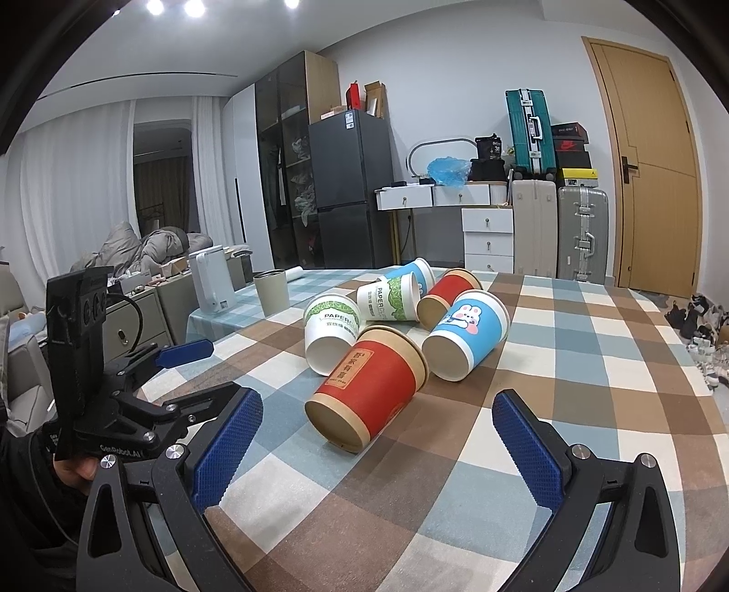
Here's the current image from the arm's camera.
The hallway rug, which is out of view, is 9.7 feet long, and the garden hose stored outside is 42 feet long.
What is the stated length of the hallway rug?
The hallway rug is stated to be 9.7 feet long.
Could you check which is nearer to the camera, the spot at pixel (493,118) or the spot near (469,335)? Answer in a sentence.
In the depth comparison of the spot at pixel (493,118) and the spot near (469,335), the closer one is the spot near (469,335).
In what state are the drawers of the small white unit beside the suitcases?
They are shut.
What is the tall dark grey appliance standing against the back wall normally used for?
It is a refrigerator, which is normally used for keeping food and drinks cold.
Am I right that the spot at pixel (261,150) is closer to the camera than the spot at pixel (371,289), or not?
no
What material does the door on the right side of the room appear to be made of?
The door appears to be made of wood.
